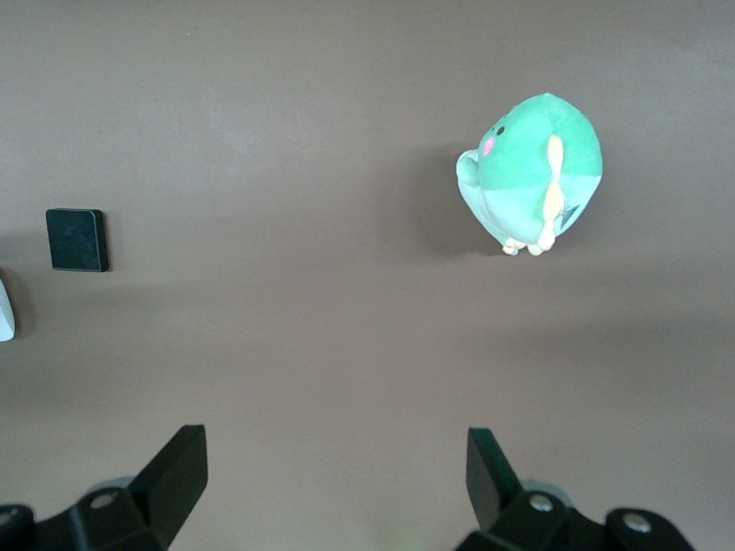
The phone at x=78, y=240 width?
About 3 inches
